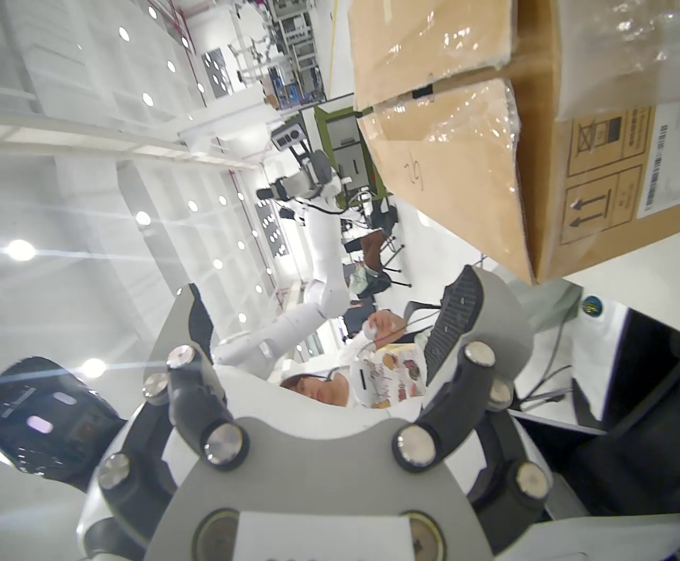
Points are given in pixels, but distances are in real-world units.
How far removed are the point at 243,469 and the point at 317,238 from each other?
0.627 metres

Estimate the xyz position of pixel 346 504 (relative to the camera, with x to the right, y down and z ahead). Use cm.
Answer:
(0.3, 4.8, 4.9)

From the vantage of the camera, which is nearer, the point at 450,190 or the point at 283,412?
the point at 450,190

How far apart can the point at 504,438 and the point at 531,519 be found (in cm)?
2.1

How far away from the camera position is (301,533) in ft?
0.149

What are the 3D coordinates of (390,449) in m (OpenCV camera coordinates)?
(0.014, 0.041, 0.056)

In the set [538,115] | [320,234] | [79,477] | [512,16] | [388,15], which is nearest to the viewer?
[512,16]

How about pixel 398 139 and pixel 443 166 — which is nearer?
pixel 443 166

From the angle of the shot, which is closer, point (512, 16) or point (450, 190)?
point (512, 16)

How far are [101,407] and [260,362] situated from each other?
1.002 ft

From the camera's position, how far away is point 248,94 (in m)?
5.239

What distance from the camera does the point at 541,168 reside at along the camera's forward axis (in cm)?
11.2

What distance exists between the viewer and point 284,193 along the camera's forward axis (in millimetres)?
501

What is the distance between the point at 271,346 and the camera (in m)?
0.650

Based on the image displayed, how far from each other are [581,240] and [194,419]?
0.616 feet

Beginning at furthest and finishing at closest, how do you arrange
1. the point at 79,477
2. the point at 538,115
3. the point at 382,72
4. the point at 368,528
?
1. the point at 79,477
2. the point at 382,72
3. the point at 538,115
4. the point at 368,528

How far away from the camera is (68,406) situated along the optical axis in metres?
0.394

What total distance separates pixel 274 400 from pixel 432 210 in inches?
14.67

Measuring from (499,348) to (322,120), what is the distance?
6.560 feet

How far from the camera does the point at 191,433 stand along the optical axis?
60 mm

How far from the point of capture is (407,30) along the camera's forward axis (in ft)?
0.522

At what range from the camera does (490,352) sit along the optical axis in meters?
0.070

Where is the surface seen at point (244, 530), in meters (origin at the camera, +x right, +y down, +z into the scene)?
(-0.016, 0.051, 0.046)
